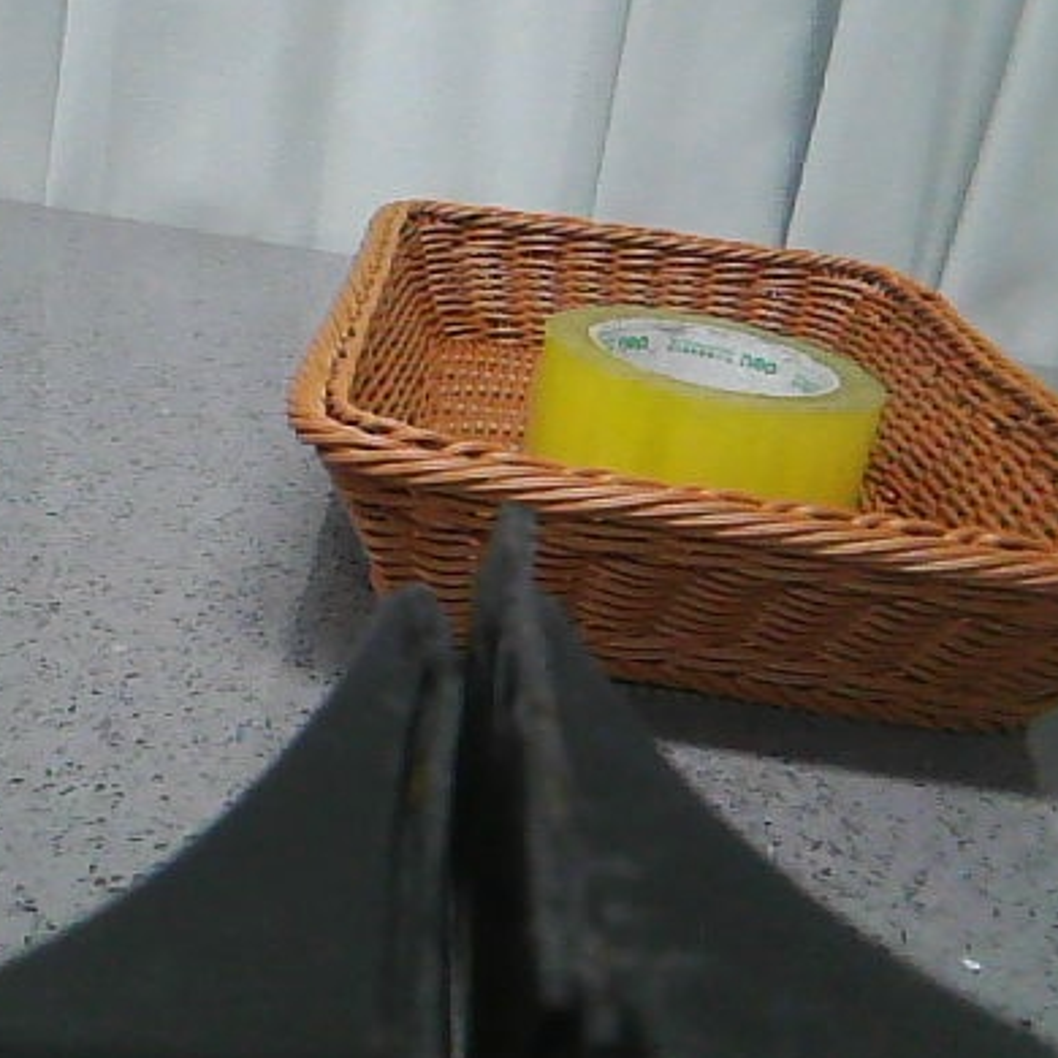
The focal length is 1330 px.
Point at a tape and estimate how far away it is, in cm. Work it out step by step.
Pixel: (671, 397)
Edge pixels: (535, 372), (874, 433)
Span in the image = √((874 − 535)² + (433 − 372)²) = 344 px
True span ≈ 10.6 cm
Depth = focal length × true span ÷ span in the image = 1330 × 10.6 ÷ 344 = 41.0 cm
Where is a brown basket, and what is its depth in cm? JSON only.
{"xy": [1018, 554], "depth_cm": 29.6}
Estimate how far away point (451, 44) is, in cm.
74.7
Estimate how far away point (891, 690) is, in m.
0.338
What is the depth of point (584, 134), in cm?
76.1
